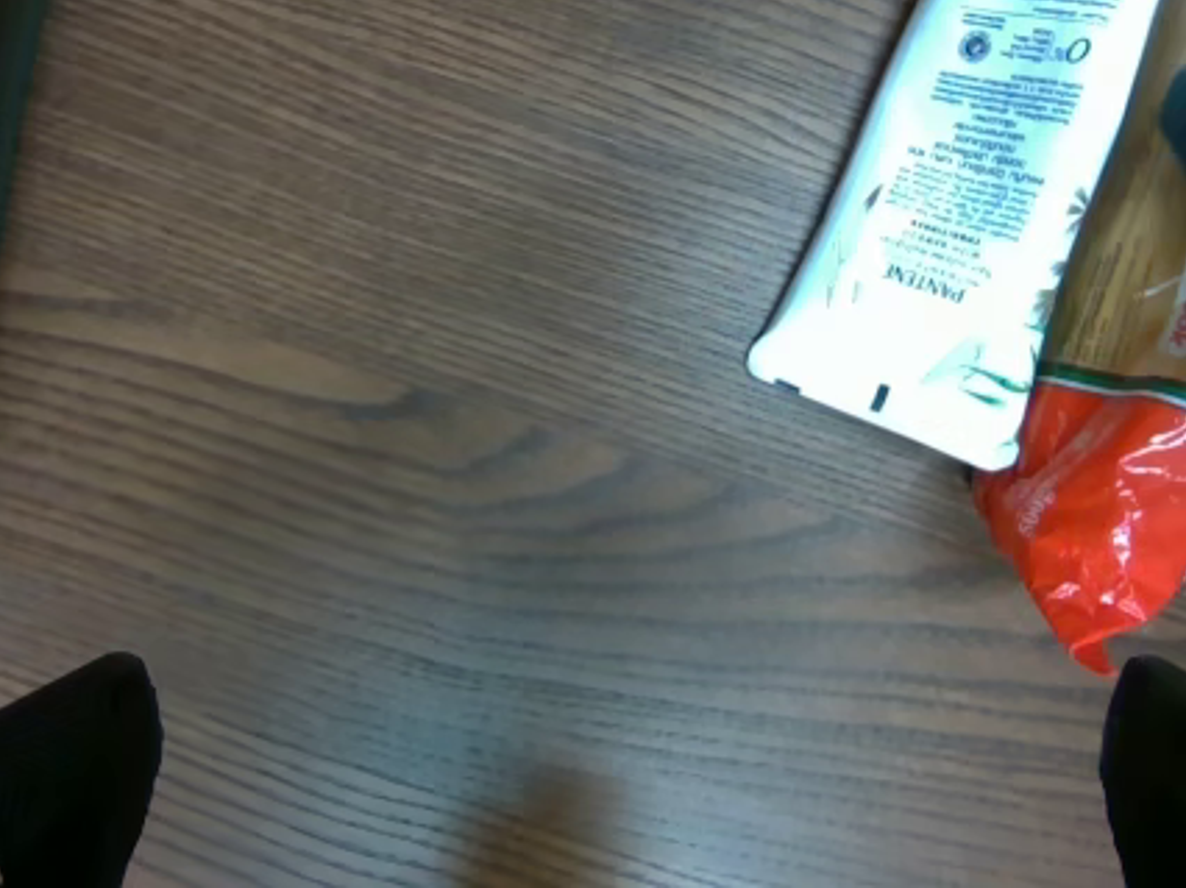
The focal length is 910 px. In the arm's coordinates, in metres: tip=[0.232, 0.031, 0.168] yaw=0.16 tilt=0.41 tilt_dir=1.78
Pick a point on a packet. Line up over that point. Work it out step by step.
Packet: pixel (906, 332)
Spot straight below the gripper: (624, 473)
Offset right in the image ≈ 0.076 m
Offset up in the image ≈ 0.042 m
Image right, in the arm's axes = (cos(yaw), sin(yaw)) = (cos(0.16), sin(0.16)) = (0.987, 0.159)
Image up, in the arm's axes = (-sin(yaw), cos(yaw)) = (-0.159, 0.987)
Move = offset right × image right + offset up × image up = 0.076 × (0.987, 0.159) + 0.042 × (-0.159, 0.987) = (0.068, 0.054) m
New position = tip + move = (0.232, 0.031) + (0.068, 0.054) = (0.300, 0.085) m
Distance to move = √(0.068² + 0.054²) = 0.087 m
Already lined up (within 0.02 m)? 0.087 ≥ 0.02, so no
